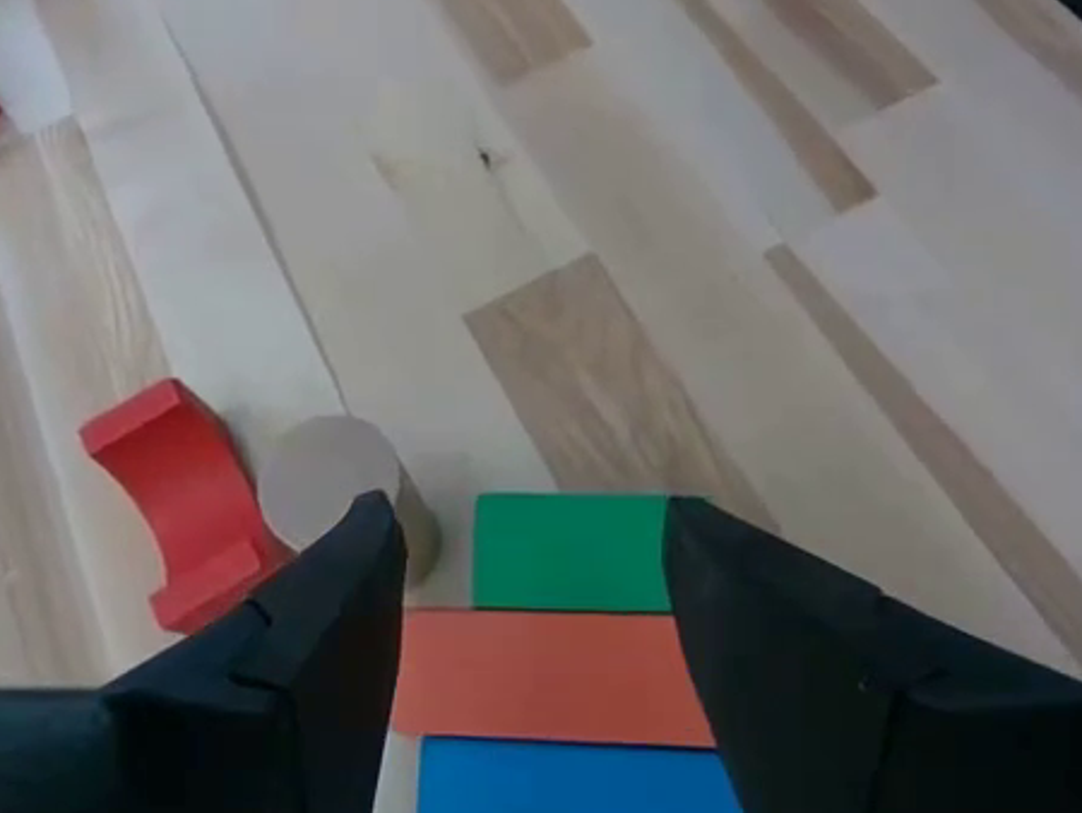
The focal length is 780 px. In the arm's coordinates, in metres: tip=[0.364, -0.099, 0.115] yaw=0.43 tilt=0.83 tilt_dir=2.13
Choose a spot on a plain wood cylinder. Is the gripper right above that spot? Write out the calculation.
Plain wood cylinder: at (337, 472)
Going straight down, the gripper lands at: (557, 649)
Gap right in the image ≈ -0.042 m
Gap up in the image ≈ 0.028 m
Image right, in the arm's axes = (cos(yaw), sin(yaw)) = (cos(0.43), sin(0.43)) = (0.909, 0.417)
Image up, in the arm's axes = (-sin(yaw), cos(yaw)) = (-0.417, 0.909)
Move = gap right × image right + gap up × image up = -0.042 × (0.909, 0.417) + 0.028 × (-0.417, 0.909) = (-0.050, 0.008) m
Target = tip + move = (0.364, -0.099) + (-0.050, 0.008) = (0.314, -0.091) m
Distance to move = √((-0.050)² + 0.008²) = 0.051 m
Lined up (within 0.02 m)? 0.051 ≥ 0.02, so no
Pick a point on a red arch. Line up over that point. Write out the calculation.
Red arch: at (179, 496)
Going straight down, the gripper lands at: (557, 649)
Gap right in the image ≈ -0.100 m
Gap up in the image ≈ 0.040 m
Image right, in the arm's axes = (cos(yaw), sin(yaw)) = (cos(0.43), sin(0.43)) = (0.909, 0.417)
Image up, in the arm's axes = (-sin(yaw), cos(yaw)) = (-0.417, 0.909)
Move = gap right × image right + gap up × image up = -0.100 × (0.909, 0.417) + 0.040 × (-0.417, 0.909) = (-0.108, -0.005) m
Target = tip + move = (0.364, -0.099) + (-0.108, -0.005) = (0.256, -0.104) m
Distance to move = √((-0.108)² + (-0.005)²) = 0.108 m
Already lined up (within 0.02 m)? 0.108 ≥ 0.02, so no
